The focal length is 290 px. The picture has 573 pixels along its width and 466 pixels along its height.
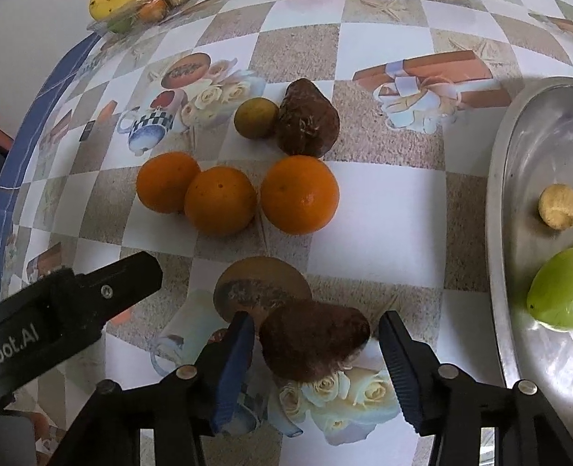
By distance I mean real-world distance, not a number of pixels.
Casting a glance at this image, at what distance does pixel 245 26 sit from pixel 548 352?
1.036ft

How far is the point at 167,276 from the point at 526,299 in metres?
0.194

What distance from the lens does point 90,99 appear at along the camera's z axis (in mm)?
258

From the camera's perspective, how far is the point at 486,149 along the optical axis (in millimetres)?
123

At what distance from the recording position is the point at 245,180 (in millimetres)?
135

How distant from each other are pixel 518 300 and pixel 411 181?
8.1 cm

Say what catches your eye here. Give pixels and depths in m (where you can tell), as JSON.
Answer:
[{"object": "steel tray", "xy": [512, 149], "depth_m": 0.095}, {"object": "small olive-green fruit", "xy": [255, 117], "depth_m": 0.145}, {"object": "small tan fruit", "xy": [559, 205]}, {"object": "dark brown avocado", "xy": [314, 338], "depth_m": 0.104}]

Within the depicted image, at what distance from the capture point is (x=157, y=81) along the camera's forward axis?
0.216m

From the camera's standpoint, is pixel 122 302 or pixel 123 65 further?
pixel 123 65

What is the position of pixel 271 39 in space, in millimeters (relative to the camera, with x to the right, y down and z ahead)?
(-15, -151, 185)

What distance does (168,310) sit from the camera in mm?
150

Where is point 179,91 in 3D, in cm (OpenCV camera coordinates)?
(-9.0, -11.6, 20.1)

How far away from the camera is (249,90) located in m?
0.177

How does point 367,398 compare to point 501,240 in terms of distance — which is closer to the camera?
point 501,240

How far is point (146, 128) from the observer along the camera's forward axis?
0.201 meters

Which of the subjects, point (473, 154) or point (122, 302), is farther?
point (473, 154)

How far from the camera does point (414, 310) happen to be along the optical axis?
11.5 cm

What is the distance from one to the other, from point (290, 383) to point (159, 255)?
10.6 cm
